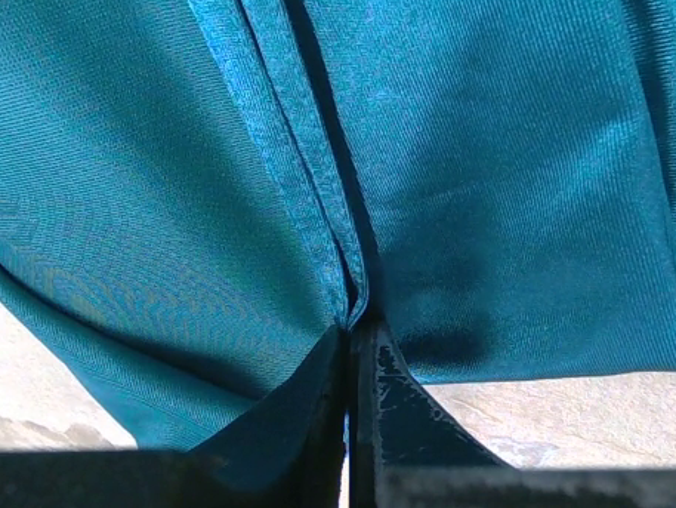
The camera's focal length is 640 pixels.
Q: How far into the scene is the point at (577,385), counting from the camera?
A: approx. 144 millimeters
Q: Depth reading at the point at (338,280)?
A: approx. 138 millimeters
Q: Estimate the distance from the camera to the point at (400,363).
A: approx. 119 millimeters
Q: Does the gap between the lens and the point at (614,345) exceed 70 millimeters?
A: yes
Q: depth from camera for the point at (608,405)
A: approx. 145 millimeters
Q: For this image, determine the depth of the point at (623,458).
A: approx. 156 millimeters
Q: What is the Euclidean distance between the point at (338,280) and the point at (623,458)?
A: approx. 87 millimeters
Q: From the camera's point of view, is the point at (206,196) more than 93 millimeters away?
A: yes
